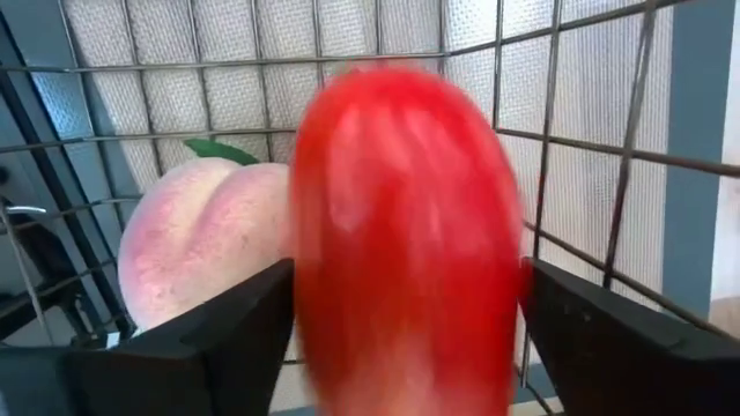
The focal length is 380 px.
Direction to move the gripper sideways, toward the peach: left.
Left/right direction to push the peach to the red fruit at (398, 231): right.
